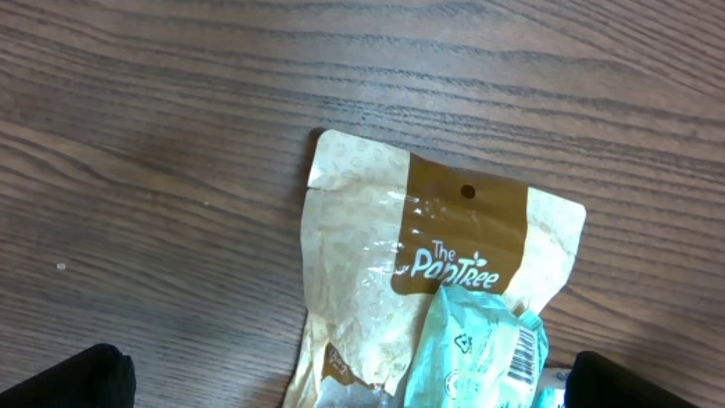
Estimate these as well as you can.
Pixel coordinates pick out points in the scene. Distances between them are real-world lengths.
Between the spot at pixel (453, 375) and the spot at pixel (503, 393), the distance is 1.5 in.
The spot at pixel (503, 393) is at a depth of 8.3 in.
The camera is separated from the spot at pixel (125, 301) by 8.6 in.
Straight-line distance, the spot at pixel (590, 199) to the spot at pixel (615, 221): 0.8 in.
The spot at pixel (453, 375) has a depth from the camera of 7.6 in.
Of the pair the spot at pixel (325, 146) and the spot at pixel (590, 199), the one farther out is the spot at pixel (590, 199).
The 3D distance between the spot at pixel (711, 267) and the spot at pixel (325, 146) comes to 9.6 in.
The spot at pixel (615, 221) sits 10.1 in from the camera.
